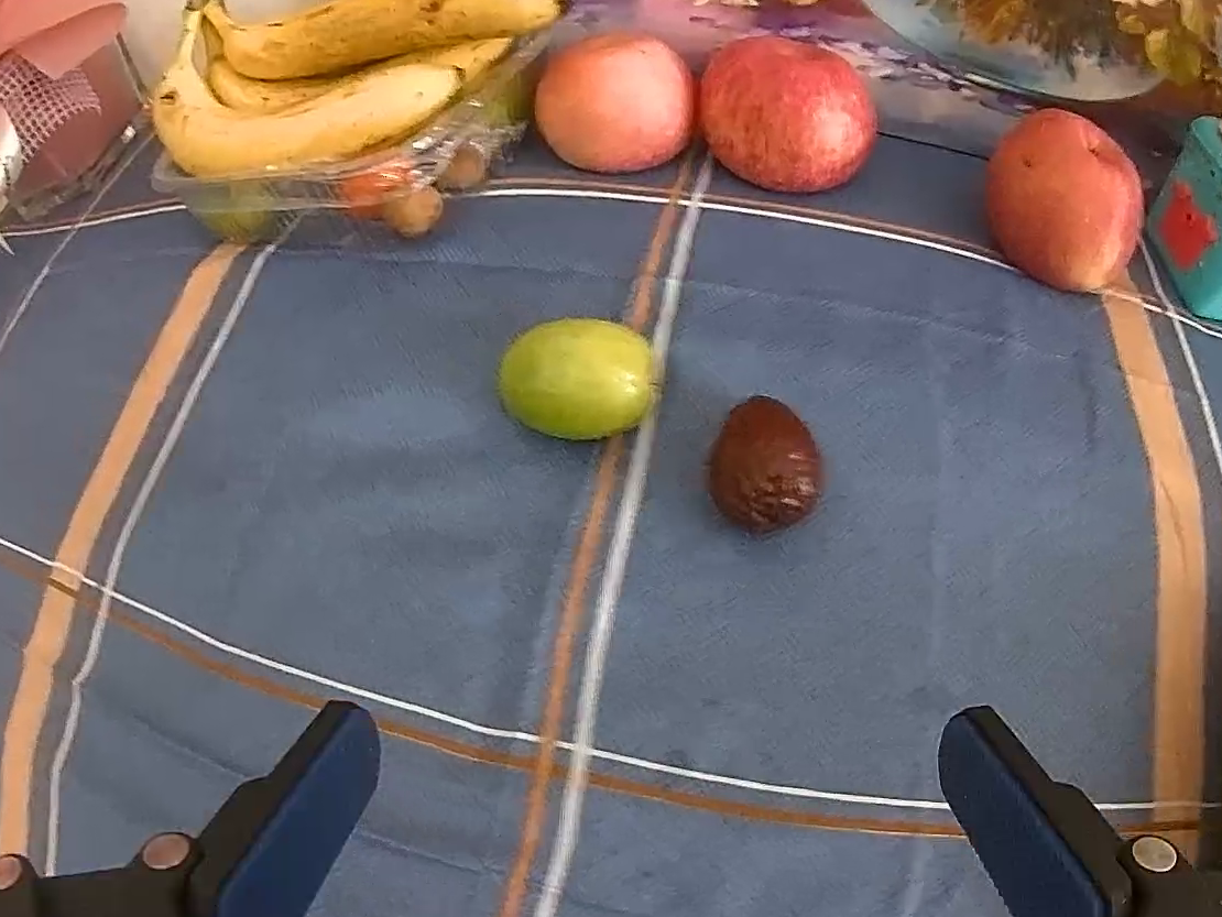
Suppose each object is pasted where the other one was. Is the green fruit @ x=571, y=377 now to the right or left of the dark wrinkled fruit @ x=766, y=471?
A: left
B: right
B
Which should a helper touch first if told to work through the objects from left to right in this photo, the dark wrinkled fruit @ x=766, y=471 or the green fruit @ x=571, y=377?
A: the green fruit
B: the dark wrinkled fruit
A
